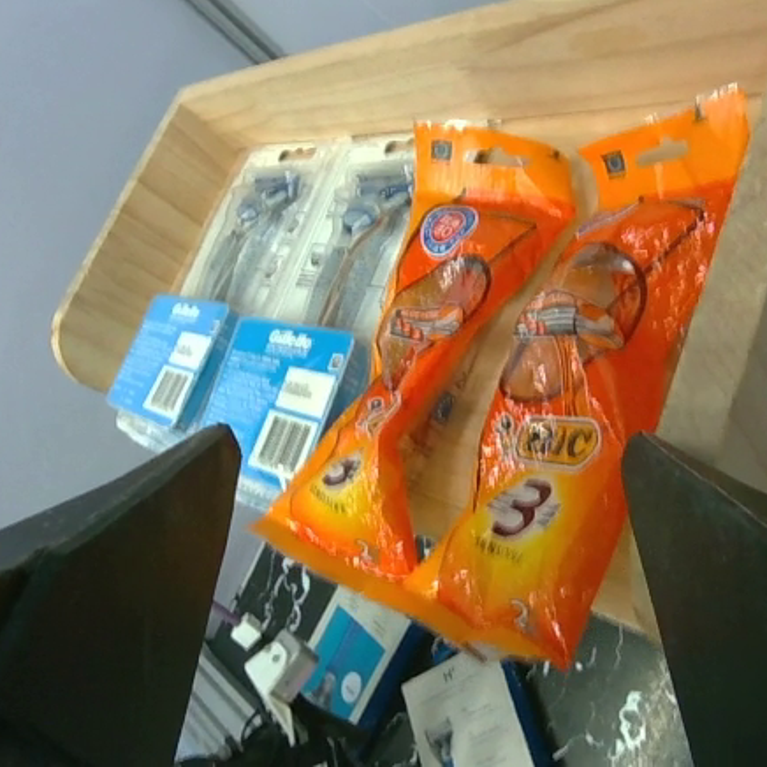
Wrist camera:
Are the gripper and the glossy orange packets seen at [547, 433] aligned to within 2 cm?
No.

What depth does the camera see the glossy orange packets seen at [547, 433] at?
Its depth is about 19.8 cm.

